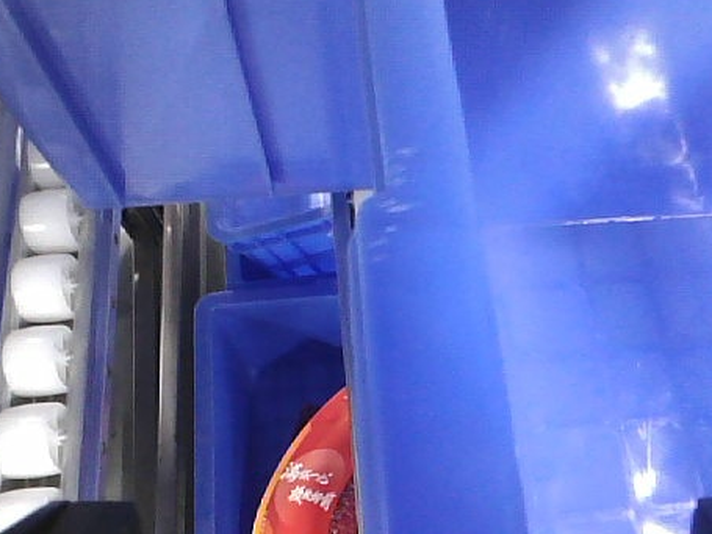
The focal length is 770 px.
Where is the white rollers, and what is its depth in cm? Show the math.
Location: (44, 296)
Edge pixels: (44, 256), (44, 323)
Apparent size = 323 - 256 = 67 px
Physical size ≈ 3.1 cm
Distance = focal length × physical size / apparent size = 770 × 3.1 / 67 = 35.6 cm
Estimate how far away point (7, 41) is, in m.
0.242
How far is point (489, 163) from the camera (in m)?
0.282
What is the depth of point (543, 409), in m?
0.294
